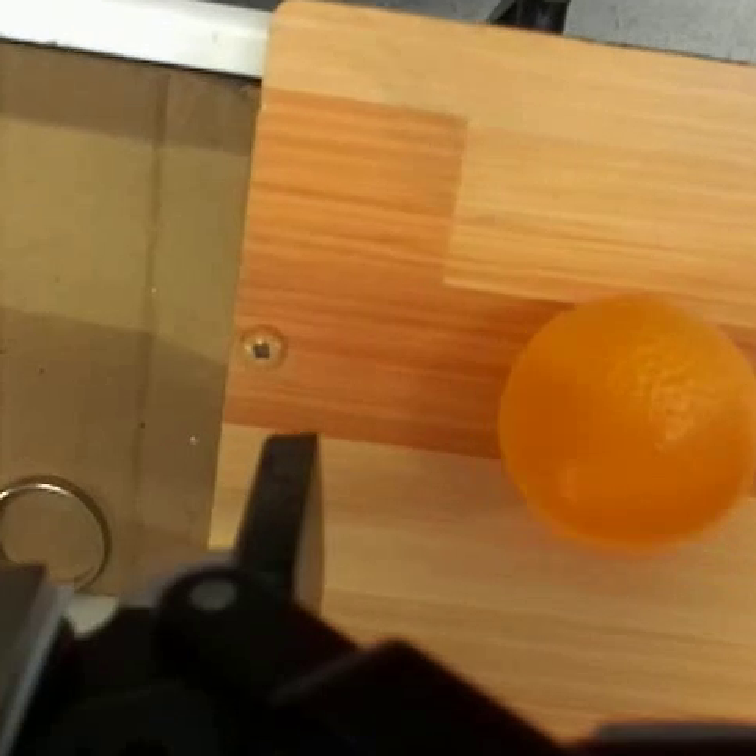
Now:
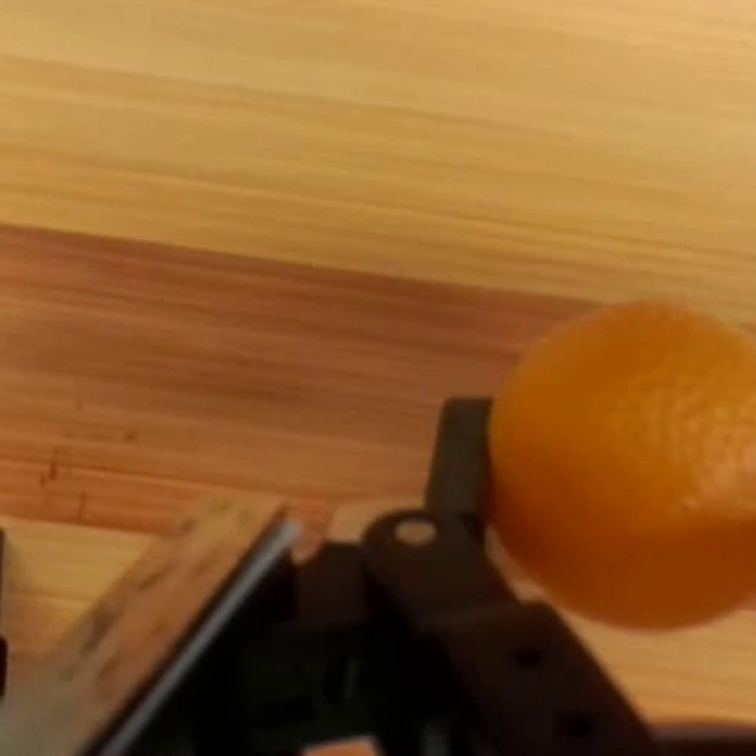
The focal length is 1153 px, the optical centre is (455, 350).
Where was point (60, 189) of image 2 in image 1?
hidden
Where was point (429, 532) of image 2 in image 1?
on the gripper
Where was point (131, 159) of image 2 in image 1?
hidden
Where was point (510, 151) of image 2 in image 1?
[712, 661]
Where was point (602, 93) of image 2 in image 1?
out of view
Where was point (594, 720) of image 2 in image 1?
on the gripper
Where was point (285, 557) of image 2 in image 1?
on the gripper
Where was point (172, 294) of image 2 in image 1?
out of view
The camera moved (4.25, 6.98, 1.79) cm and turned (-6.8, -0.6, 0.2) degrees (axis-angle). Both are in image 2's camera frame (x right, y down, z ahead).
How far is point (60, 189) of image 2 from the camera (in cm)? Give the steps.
Same point in image 1: hidden, so can't triangulate
Depth ≈ 21.3 cm
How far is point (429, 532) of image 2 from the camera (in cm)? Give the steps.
Same point in image 1: it moves with the camera, so can't triangulate
Depth ≈ 12.5 cm
